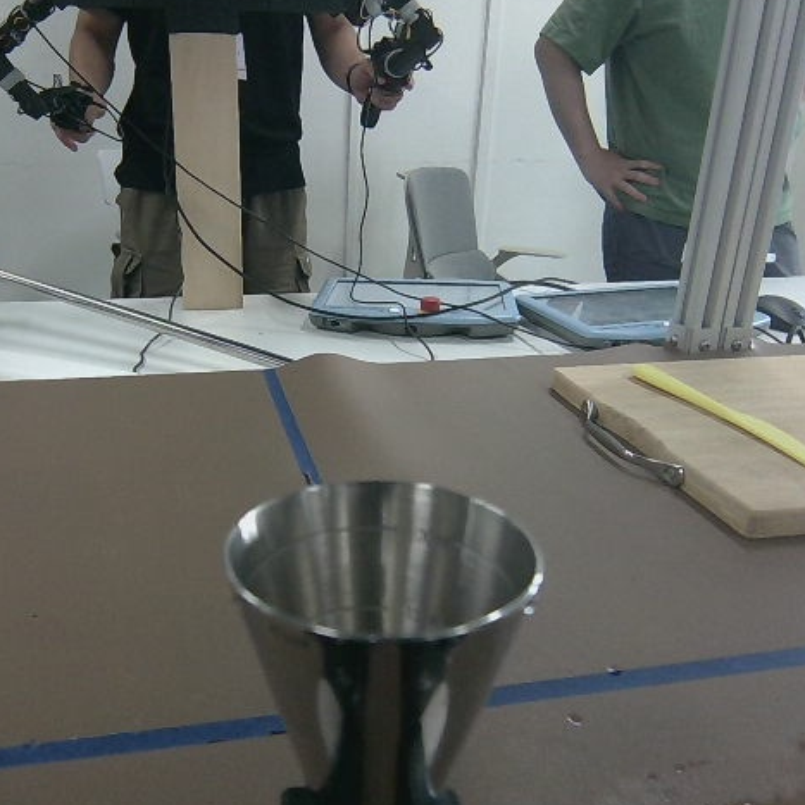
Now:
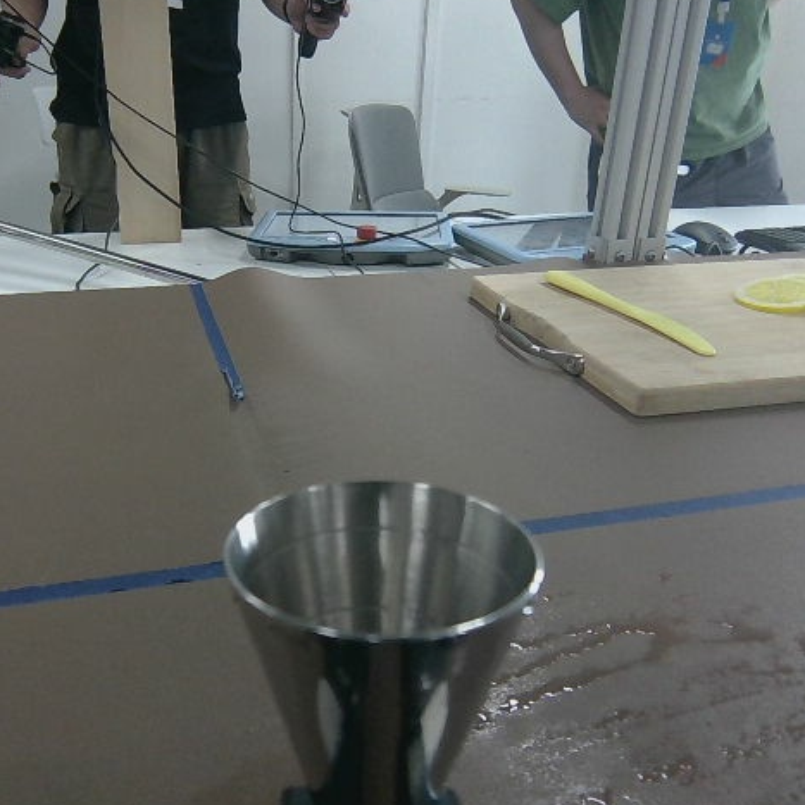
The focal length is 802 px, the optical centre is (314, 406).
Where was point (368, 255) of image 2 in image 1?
[431, 327]
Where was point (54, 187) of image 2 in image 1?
[115, 248]
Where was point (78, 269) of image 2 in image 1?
[142, 338]
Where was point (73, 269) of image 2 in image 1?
[137, 338]
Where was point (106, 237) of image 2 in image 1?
[169, 303]
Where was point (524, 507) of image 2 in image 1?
[637, 649]
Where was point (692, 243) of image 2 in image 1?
[765, 319]
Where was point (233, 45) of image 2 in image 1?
[295, 113]
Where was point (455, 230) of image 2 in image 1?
[519, 301]
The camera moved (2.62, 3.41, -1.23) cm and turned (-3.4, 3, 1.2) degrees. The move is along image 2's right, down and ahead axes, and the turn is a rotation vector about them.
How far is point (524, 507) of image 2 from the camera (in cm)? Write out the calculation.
Match in image 1: (637, 649)
Lens distortion: small
Without the rotation = (637, 649) rotated by (3.4, -3, -1.2) degrees = (589, 588)
Shift in y = 588 - 507 = 81 px
Pixels from centre = 588 - 406 = 182 px
Depth = (focal length * move down - pixels from centre * move ahead) / shift = (802 * 3.41 - 182 * (-1.23)) / 81 = (2734.82 - (-223.86)) / 81 = 2958.68 / 81 = 36.5 cm
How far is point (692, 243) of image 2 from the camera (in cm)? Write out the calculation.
Match in image 1: (765, 319)
Lens distortion: small
Without the rotation = (765, 319) rotated by (3.4, -3, -1.2) degrees = (712, 265)
Shift in y = 265 - 243 = 22 px
Pixels from centre = 265 - 406 = -141 px
Depth = (focal length * move down - pixels from centre * move ahead) / shift = (802 * 3.41 - (-141) * (-1.23)) / 22 = (2734.82 - 173.43) / 22 = 2561.39 / 22 = 116.4 cm
